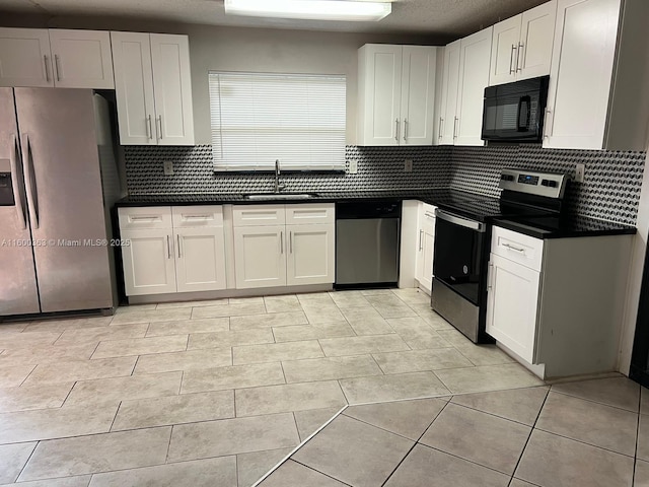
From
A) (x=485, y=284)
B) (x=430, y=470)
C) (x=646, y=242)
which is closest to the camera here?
(x=430, y=470)

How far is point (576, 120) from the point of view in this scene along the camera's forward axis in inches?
107

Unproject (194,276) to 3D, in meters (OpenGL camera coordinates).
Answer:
(-1.12, -0.28, -4.13)

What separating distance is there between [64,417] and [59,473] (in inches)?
18.4

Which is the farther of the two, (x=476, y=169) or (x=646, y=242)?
(x=476, y=169)

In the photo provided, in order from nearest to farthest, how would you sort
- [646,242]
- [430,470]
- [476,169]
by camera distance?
1. [430,470]
2. [646,242]
3. [476,169]

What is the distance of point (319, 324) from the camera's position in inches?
145

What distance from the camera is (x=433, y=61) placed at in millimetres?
4344

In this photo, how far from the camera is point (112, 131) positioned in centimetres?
401

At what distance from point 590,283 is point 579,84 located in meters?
1.13

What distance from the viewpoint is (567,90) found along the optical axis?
2.78 meters

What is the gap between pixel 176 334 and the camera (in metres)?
3.50

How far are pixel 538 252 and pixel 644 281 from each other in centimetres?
64

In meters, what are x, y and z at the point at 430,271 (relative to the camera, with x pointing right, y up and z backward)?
(0.92, -0.24, -4.17)

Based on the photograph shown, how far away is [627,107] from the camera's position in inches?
101

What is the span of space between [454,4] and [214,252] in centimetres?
271

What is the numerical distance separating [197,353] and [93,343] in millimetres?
778

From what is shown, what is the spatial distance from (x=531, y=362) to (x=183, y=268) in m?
2.78

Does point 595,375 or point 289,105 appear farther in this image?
point 289,105

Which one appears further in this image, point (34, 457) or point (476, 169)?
point (476, 169)

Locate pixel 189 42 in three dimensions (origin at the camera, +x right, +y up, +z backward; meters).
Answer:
(-1.18, 1.75, -4.18)

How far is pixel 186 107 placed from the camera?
4023 mm

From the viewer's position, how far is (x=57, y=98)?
11.4ft
